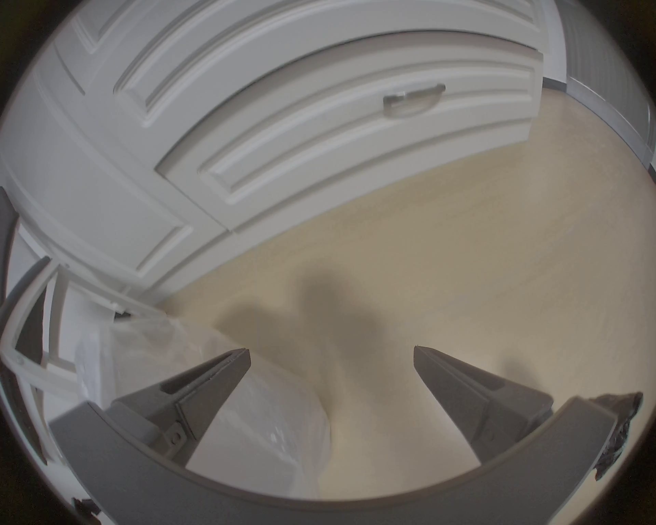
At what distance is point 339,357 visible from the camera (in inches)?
9.13

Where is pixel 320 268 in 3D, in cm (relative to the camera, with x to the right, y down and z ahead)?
(-1.3, 1.0, 31.0)

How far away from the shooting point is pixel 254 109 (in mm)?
173

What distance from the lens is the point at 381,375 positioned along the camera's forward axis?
0.658 feet

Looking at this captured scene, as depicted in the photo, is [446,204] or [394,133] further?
[446,204]

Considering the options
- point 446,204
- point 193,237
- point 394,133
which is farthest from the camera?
point 193,237

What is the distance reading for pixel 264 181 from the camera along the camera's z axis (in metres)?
0.269

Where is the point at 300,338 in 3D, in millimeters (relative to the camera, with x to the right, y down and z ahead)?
(-43, 119, 265)

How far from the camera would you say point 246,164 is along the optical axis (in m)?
0.235

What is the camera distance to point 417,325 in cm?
21.2

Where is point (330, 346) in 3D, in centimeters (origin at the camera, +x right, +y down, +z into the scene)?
(0.4, 12.1, 24.2)

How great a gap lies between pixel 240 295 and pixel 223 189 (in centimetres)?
21.6

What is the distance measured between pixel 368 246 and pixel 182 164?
32.5 cm

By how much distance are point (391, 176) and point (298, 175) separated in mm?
183

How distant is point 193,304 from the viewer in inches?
16.10

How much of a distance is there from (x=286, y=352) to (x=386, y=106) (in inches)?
16.04

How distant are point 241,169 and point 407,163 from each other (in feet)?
0.980

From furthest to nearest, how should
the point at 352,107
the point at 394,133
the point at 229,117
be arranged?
the point at 394,133
the point at 352,107
the point at 229,117

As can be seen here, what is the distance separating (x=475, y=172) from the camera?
0.904 feet

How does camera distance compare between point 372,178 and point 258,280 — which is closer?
point 372,178

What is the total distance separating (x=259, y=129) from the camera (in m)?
0.199

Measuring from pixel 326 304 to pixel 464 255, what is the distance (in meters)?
0.224
